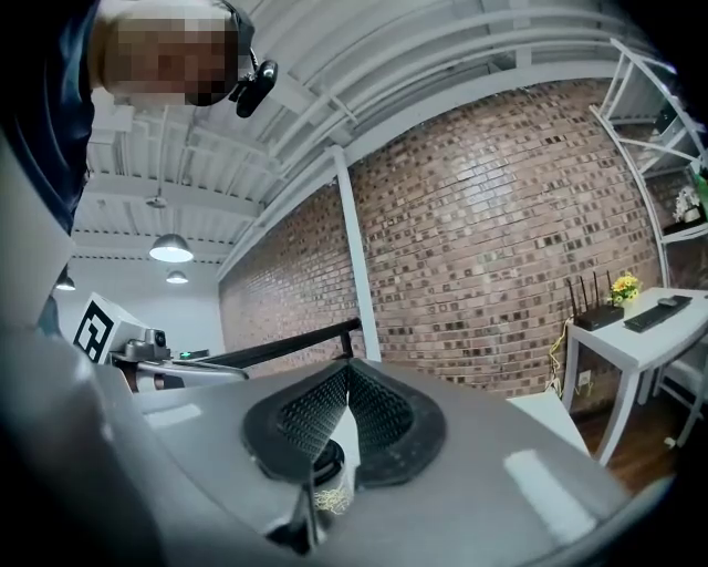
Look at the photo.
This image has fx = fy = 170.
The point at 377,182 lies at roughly 1.214 meters from the camera.
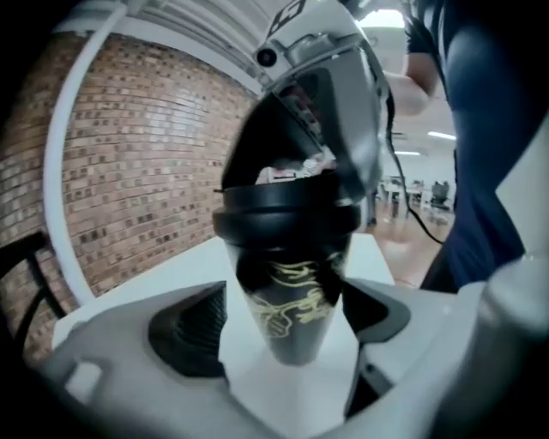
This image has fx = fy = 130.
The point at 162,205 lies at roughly 0.720 meters from the camera.
